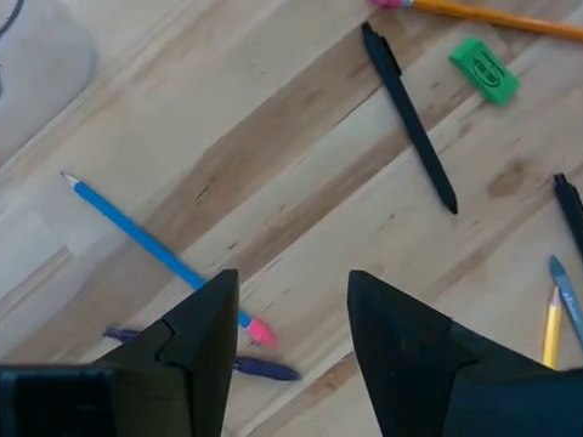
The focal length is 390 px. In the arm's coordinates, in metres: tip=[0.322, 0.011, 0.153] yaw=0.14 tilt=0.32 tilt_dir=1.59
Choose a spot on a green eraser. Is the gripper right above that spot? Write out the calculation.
Green eraser: pixel (481, 66)
Where the gripper would land: (269, 240)
Gap right in the image: about 0.148 m
Gap up in the image: about 0.124 m
Image right, in the arm's axes = (cos(yaw), sin(yaw)) = (cos(0.14), sin(0.14)) = (0.990, 0.140)
Image up, in the arm's axes = (-sin(yaw), cos(yaw)) = (-0.140, 0.990)
Move = gap right * image right + gap up * image up = 0.148 * (0.990, 0.140) + 0.124 * (-0.140, 0.990) = (0.129, 0.143) m
Goal = tip + move = (0.322, 0.011) + (0.129, 0.143) = (0.451, 0.154) m
Distance to move = sqrt(0.129^2 + 0.143^2) = 0.193 m
Lined up (within 0.02 m)? 0.193 >= 0.02, so no
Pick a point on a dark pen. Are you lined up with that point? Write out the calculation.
Dark pen: pixel (252, 365)
Where the gripper would land: (269, 240)
Gap right in the image: about -0.013 m
Gap up in the image: about -0.089 m
Image right, in the arm's axes = (cos(yaw), sin(yaw)) = (cos(0.14), sin(0.14)) = (0.990, 0.140)
Image up, in the arm's axes = (-sin(yaw), cos(yaw)) = (-0.140, 0.990)
Move = gap right * image right + gap up * image up = -0.013 * (0.990, 0.140) + (-0.089) * (-0.140, 0.990) = (0.000, -0.090) m
Goal = tip + move = (0.322, 0.011) + (0.000, -0.090) = (0.322, -0.079) m
Distance to move = sqrt(0.000^2 + (-0.090)^2) = 0.090 m
Lined up (within 0.02 m)? 0.090 >= 0.02, so no
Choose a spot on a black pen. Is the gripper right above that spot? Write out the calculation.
Black pen: pixel (378, 49)
Where the gripper would land: (269, 240)
Gap right in the image: about 0.074 m
Gap up in the image: about 0.133 m
Image right, in the arm's axes = (cos(yaw), sin(yaw)) = (cos(0.14), sin(0.14)) = (0.990, 0.140)
Image up, in the arm's axes = (-sin(yaw), cos(yaw)) = (-0.140, 0.990)
Move = gap right * image right + gap up * image up = 0.074 * (0.990, 0.140) + 0.133 * (-0.140, 0.990) = (0.055, 0.142) m
Goal = tip + move = (0.322, 0.011) + (0.055, 0.142) = (0.377, 0.153) m
Distance to move = sqrt(0.055^2 + 0.142^2) = 0.152 m
Lined up (within 0.02 m)? 0.152 >= 0.02, so no
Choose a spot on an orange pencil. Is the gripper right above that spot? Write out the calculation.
Orange pencil: pixel (581, 34)
Where the gripper would land: (269, 240)
Gap right in the image: about 0.220 m
Gap up in the image: about 0.147 m
Image right, in the arm's axes = (cos(yaw), sin(yaw)) = (cos(0.14), sin(0.14)) = (0.990, 0.140)
Image up, in the arm's axes = (-sin(yaw), cos(yaw)) = (-0.140, 0.990)
Move = gap right * image right + gap up * image up = 0.220 * (0.990, 0.140) + 0.147 * (-0.140, 0.990) = (0.197, 0.176) m
Goal = tip + move = (0.322, 0.011) + (0.197, 0.176) = (0.519, 0.187) m
Distance to move = sqrt(0.197^2 + 0.176^2) = 0.264 m
Lined up (within 0.02 m)? 0.264 >= 0.02, so no
